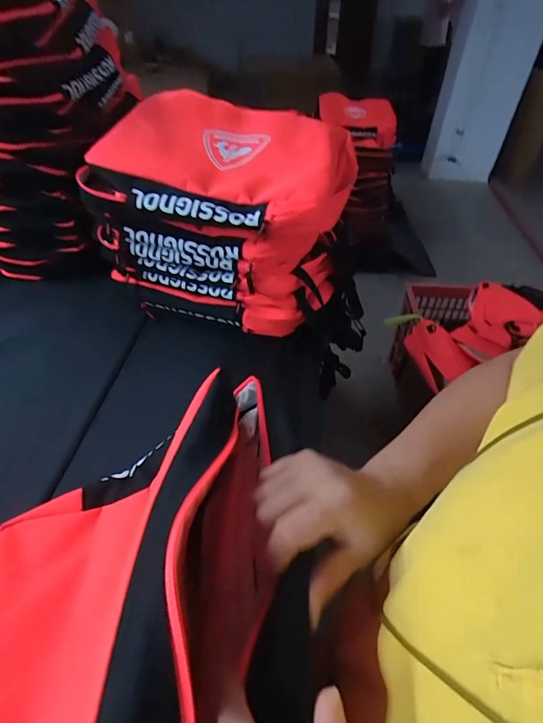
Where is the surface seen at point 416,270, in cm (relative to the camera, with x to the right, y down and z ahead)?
(98.7, -61.9, 259.9)

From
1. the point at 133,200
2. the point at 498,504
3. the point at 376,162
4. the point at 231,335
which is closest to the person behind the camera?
the point at 498,504

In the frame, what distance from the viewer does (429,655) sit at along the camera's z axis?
183mm

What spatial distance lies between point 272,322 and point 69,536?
52.0 centimetres

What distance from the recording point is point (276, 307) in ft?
2.626

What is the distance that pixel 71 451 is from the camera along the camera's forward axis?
710mm

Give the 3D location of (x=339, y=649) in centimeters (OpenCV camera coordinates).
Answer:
(5.0, 21.3, 28.4)

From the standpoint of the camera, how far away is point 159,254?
78.4 cm

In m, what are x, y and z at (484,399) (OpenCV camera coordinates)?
(0.203, 0.036, 0.364)

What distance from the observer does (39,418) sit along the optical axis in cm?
72.5

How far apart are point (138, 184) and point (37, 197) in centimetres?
39.6

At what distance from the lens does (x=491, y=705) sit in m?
0.153

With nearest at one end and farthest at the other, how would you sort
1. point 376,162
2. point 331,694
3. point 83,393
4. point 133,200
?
1. point 331,694
2. point 133,200
3. point 83,393
4. point 376,162

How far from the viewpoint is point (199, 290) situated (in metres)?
0.823

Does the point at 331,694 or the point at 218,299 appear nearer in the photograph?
the point at 331,694

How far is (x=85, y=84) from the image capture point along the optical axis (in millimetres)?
863

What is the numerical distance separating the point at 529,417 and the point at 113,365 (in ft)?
2.475

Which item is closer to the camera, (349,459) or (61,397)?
(61,397)

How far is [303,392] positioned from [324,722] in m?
0.735

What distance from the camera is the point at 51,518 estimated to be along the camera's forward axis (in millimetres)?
512

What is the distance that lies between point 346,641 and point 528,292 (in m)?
1.722

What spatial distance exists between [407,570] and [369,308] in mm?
1953
